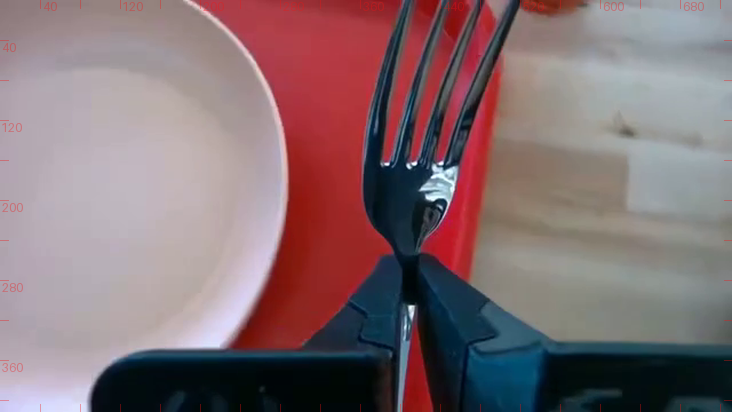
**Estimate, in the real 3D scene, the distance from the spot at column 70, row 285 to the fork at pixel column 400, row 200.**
22.9 cm

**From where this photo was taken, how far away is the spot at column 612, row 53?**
24.8 cm

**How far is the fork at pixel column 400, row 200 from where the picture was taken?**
10.6 cm

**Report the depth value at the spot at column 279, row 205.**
20.4 cm

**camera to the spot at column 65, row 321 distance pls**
22.0 cm

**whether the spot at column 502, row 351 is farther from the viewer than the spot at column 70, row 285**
No

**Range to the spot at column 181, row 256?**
22.2 cm

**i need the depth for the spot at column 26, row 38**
23.0 cm

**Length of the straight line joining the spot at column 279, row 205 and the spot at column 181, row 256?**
7.3 cm

